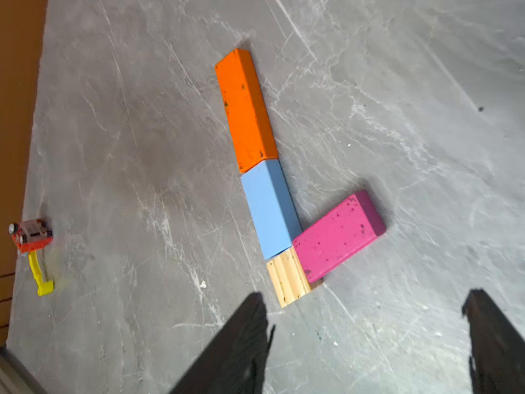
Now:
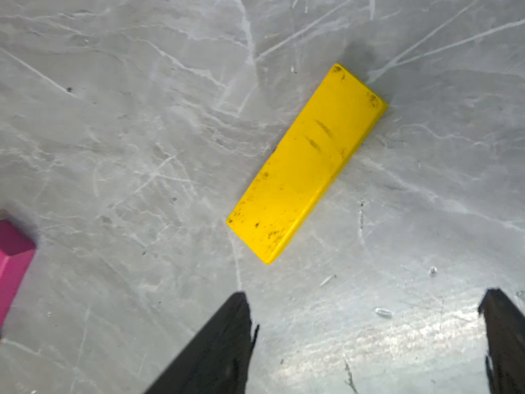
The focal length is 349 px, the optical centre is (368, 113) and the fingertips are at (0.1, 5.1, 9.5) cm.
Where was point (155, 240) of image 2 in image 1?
[524, 306]
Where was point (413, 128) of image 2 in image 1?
out of view
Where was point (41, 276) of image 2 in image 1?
[381, 257]
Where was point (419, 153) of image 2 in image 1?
out of view
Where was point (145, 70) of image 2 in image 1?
out of view
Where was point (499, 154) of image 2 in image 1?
out of view
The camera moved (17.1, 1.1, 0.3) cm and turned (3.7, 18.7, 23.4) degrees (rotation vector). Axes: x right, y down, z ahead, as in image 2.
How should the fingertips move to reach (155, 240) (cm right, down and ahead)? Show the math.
In image 1: (524, 306)
Lens distortion: small
With the camera's turn undone = (524, 306) rotated by (-3.7, -18.7, -23.4) degrees = (467, 261)
Parallax in x = 467 − 155 = 312 px
Pixels from centre = 467 − 368 = 99 px
Depth = (focal length × move right − pixels from centre × move ahead) ÷ parallax = (349 × 17.1 − 99 × 0.3) ÷ 312 = (5967.9 − 29.7) ÷ 312 = 5938.2 ÷ 312 = 19.0 cm
Right of the camera ≈ -11.6 cm
Down from the camera ≈ 6.5 cm
Offset = (right, down, depth) − fingertips = (-11.6, 6.5, 19.0) − (0.1, 5.1, 9.5) = (-11.7, 1.4, 9.5) cm
Between the fingers? no
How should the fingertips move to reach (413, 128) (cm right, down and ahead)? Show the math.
In image 1: out of view, so can't triangulate
Depth ≈ 16.5 cm
Right of the camera = (x − centre x) × depth ÷ focal length = (413 − 368) × 16.5 ÷ 349 = 2.1 cm
Down from the camera = (y − centre y) × depth ÷ focal length = (128 − 113) × 16.5 ÷ 349 = 0.7 cm
Offset = (right, down, depth) − fingertips = (2.1, 0.7, 16.5) − (0.1, 5.1, 9.5) = (2.0, -4.4, 7.0) cm
Between the fingers? no
